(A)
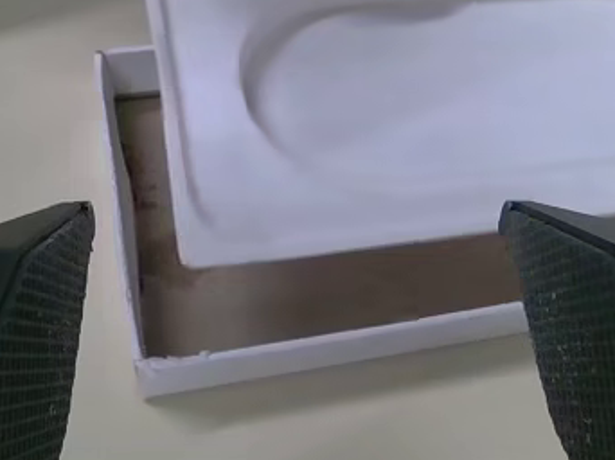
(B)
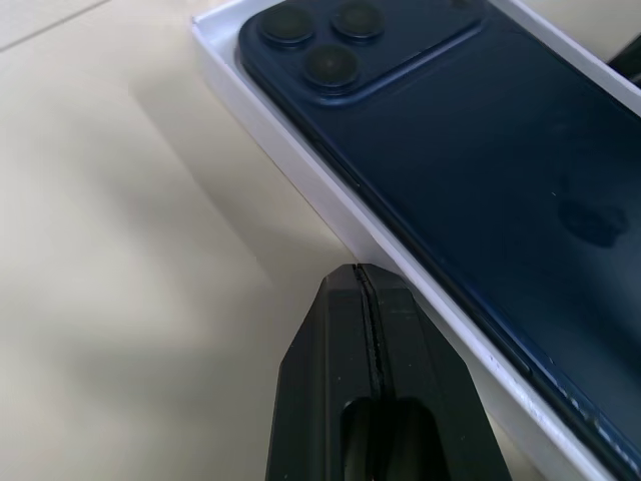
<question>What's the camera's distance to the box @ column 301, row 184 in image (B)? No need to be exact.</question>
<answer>The camera is separated from the box @ column 301, row 184 in image (B) by 107 mm.</answer>
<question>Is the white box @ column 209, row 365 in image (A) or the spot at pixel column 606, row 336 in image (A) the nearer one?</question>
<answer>Between the white box @ column 209, row 365 in image (A) and the spot at pixel column 606, row 336 in image (A), the one closer to the camera is the spot at pixel column 606, row 336 in image (A).</answer>
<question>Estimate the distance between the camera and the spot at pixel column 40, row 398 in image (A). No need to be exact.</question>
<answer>The camera is separated from the spot at pixel column 40, row 398 in image (A) by 76 mm.</answer>
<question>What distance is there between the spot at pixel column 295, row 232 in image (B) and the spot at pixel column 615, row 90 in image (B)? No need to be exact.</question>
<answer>The direct distance between the spot at pixel column 295, row 232 in image (B) and the spot at pixel column 615, row 90 in image (B) works out to 98 mm.</answer>
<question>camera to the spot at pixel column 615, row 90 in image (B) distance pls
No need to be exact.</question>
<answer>Relative to the camera, the spot at pixel column 615, row 90 in image (B) sits at a depth of 109 mm.</answer>
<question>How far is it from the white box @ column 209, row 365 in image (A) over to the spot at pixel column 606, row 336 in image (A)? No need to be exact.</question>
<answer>The white box @ column 209, row 365 in image (A) and the spot at pixel column 606, row 336 in image (A) are 95 mm apart.</answer>
